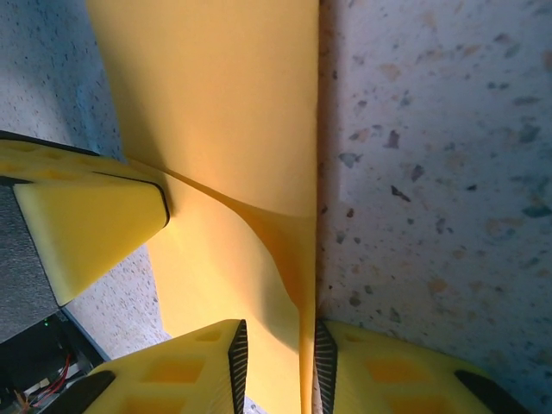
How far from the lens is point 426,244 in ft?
0.208

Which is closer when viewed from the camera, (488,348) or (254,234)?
(488,348)

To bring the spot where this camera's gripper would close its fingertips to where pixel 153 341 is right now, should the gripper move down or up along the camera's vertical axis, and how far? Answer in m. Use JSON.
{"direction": "down", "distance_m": 0.043}

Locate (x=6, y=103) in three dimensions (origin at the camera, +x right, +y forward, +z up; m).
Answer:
(-0.181, 0.223, 0.072)

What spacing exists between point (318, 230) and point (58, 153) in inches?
3.85

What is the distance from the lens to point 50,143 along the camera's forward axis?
0.124m

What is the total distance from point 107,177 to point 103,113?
0.043 m

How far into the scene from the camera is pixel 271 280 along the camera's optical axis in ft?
0.315

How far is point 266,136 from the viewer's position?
78mm

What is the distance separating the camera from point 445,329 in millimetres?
67

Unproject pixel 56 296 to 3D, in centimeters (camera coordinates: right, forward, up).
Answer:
(-6.1, 9.2, -2.4)

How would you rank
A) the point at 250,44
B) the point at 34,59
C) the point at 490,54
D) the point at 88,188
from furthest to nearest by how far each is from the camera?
the point at 34,59, the point at 88,188, the point at 250,44, the point at 490,54

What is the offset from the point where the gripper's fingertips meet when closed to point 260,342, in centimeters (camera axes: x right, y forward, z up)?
(-0.7, 2.0, -1.0)

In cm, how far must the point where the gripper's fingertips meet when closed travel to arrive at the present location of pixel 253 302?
1.7

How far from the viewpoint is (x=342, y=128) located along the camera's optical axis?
0.066 m

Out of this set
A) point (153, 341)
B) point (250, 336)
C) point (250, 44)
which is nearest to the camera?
point (250, 44)

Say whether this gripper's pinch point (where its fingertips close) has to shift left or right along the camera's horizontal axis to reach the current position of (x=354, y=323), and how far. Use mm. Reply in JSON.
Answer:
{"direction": "right", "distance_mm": 18}

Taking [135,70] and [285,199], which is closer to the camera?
[285,199]

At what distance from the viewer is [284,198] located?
0.081m

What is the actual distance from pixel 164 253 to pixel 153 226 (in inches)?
1.32

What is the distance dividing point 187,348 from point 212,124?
0.054 meters

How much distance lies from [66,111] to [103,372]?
140mm

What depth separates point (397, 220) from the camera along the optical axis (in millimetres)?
65

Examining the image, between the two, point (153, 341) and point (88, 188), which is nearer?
point (88, 188)

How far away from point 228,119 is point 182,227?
0.159 ft

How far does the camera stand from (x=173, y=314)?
0.520 ft

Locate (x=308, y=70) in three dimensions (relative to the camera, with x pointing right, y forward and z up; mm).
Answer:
(6, 65, 27)
